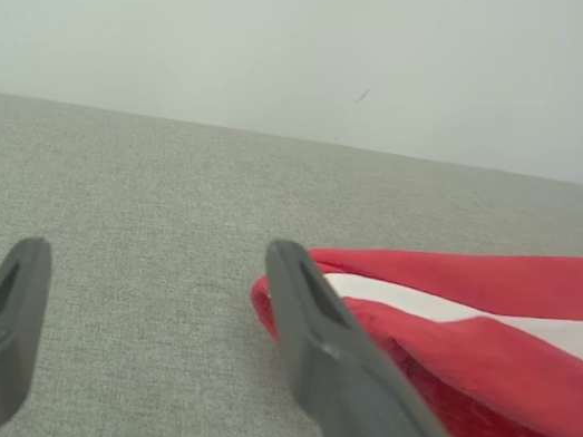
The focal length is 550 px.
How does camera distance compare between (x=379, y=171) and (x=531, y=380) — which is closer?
(x=531, y=380)

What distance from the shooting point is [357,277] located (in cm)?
23.9

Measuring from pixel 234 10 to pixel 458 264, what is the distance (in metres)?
0.456

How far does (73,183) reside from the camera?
1.059ft

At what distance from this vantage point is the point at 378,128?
2.397 ft

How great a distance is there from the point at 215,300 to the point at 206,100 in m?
0.439

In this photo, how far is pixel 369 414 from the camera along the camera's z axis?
7.6cm

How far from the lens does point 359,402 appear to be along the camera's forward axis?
77 millimetres

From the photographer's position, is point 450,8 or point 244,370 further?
point 450,8

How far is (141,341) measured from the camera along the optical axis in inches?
9.31

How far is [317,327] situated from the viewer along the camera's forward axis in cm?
8.7

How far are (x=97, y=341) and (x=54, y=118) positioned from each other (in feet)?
0.819

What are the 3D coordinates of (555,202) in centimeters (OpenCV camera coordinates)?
(21.0, -1.2, 50.9)

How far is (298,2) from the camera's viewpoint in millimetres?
631

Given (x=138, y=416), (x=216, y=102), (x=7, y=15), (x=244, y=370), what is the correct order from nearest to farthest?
(x=138, y=416) < (x=244, y=370) < (x=7, y=15) < (x=216, y=102)

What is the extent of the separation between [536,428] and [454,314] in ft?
0.156

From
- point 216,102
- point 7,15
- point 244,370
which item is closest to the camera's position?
point 244,370

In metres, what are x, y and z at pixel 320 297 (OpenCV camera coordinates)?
(0.005, 0.014, 0.096)

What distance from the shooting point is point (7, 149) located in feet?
1.115

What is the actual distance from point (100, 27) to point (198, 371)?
49.1 centimetres

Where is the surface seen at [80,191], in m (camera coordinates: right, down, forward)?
(-0.130, -0.018, 0.318)

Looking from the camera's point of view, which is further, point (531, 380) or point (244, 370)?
point (244, 370)

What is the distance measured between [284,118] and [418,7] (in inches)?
7.38
